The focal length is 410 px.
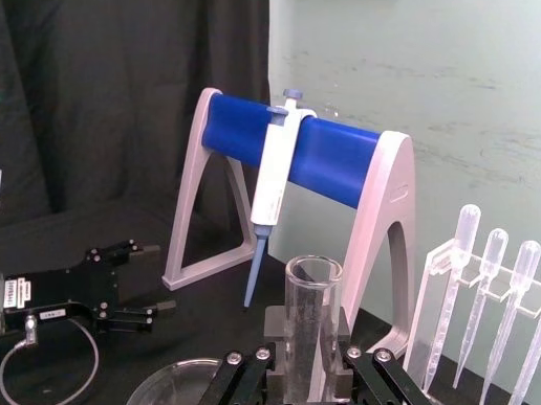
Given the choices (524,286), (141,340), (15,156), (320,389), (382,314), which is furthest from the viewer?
(382,314)

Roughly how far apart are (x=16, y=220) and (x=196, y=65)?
0.45 meters

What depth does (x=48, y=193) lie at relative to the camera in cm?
76.7

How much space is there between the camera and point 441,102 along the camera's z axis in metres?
0.70

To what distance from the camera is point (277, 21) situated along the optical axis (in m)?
0.91

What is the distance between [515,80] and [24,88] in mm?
783

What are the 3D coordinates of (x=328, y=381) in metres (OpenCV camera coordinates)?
(0.020, 0.060, 0.140)

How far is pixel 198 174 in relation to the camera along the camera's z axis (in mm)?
558

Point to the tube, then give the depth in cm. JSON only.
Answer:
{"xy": [312, 299], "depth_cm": 13.2}

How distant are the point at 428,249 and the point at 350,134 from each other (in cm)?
50.7

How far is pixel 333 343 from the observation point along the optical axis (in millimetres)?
140

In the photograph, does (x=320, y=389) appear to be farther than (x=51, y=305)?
No

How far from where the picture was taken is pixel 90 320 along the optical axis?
1.311 ft

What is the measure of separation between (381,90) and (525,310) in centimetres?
56.6

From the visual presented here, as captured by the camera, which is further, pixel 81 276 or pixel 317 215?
pixel 317 215

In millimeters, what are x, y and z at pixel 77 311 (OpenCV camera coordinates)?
(-184, 104, 395)

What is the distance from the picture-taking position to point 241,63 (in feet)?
2.90

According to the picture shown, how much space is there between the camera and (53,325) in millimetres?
510
